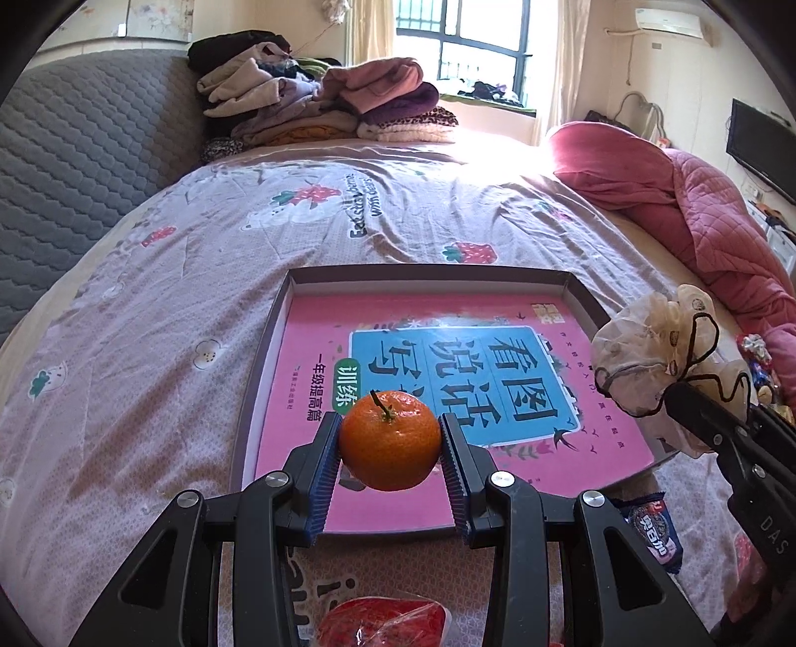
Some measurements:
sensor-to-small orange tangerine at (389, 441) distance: 9.8 cm.
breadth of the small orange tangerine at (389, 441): 3.7 cm.
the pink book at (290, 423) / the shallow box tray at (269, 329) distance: 7.6 cm.
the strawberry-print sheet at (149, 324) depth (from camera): 24.5 cm.
